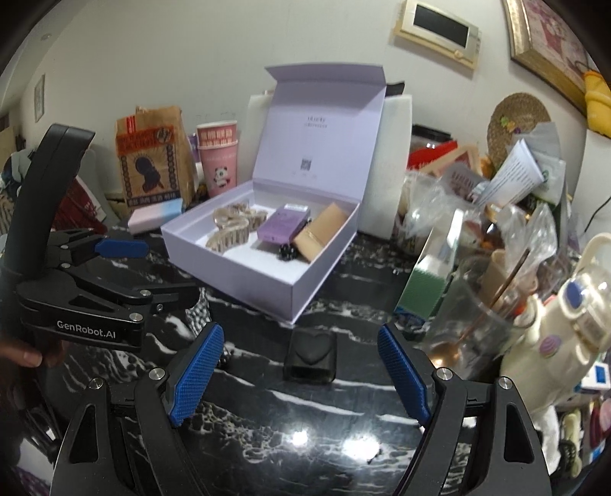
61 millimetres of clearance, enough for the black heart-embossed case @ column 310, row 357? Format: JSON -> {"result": true}
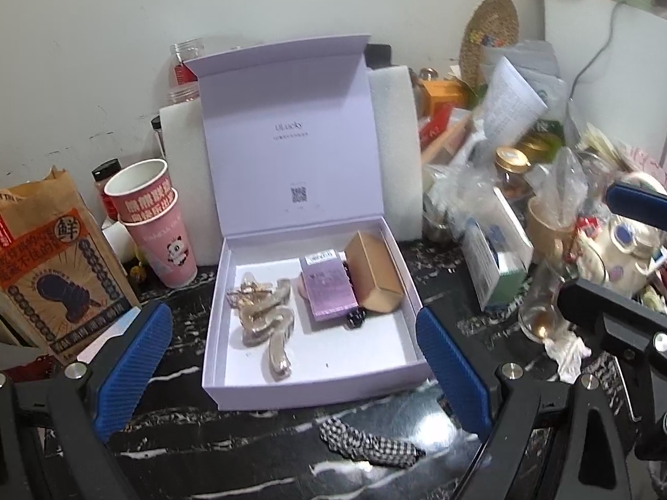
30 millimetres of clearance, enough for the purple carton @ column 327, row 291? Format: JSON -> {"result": false}
